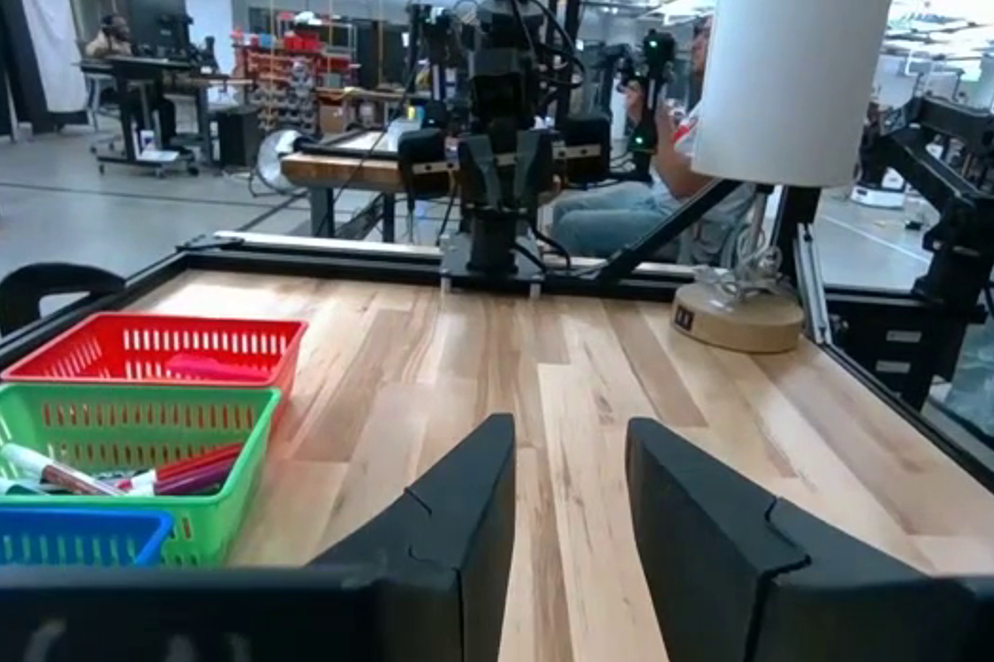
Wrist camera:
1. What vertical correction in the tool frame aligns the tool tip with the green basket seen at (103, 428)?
4.5 in down.
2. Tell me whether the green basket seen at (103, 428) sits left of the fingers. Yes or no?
Yes.
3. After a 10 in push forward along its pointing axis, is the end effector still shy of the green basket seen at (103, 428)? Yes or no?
No.
